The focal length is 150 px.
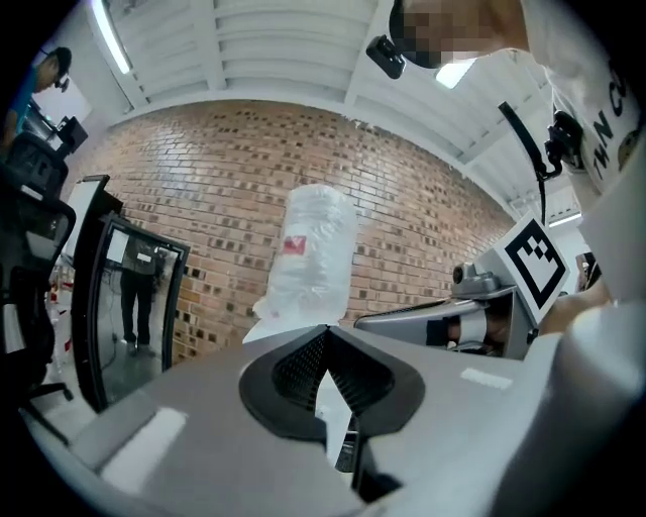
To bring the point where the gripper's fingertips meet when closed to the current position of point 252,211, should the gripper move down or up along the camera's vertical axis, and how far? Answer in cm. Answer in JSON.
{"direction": "up", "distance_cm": 28.9}

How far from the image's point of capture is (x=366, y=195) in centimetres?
89.6

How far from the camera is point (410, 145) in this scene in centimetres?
111.6

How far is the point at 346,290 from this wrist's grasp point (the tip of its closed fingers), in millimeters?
346

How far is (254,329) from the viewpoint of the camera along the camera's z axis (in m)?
0.358

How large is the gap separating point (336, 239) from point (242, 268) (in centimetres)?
51.9

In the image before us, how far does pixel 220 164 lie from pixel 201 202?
282mm

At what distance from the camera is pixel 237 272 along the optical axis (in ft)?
2.225

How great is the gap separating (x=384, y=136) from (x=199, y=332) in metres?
1.874

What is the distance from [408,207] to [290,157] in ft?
2.792

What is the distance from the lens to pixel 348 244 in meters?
0.437

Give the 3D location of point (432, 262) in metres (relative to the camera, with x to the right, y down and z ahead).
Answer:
(0.731, 0.041, 0.905)

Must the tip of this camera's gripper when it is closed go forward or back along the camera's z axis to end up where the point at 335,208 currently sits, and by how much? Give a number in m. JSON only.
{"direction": "forward", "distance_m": 0.320}

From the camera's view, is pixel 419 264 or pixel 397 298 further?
pixel 419 264

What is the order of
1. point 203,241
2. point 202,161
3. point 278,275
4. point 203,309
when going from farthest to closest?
point 202,161
point 203,241
point 203,309
point 278,275

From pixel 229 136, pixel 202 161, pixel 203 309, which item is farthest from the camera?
pixel 229 136

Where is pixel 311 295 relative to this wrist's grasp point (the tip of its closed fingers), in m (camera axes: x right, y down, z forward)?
(-0.042, 0.049, 0.276)

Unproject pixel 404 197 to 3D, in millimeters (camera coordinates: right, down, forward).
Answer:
(558, -412, 957)

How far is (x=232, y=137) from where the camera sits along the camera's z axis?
802 millimetres

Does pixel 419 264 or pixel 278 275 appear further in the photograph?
pixel 419 264

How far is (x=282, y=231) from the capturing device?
447 mm

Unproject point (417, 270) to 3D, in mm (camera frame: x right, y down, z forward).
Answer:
(582, 89, 867)

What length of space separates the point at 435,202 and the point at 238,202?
139.0cm

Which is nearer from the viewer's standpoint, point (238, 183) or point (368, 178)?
point (238, 183)

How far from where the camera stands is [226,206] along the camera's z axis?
722mm

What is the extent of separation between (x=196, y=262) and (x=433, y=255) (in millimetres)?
1429

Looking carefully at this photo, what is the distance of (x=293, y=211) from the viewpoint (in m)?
0.433
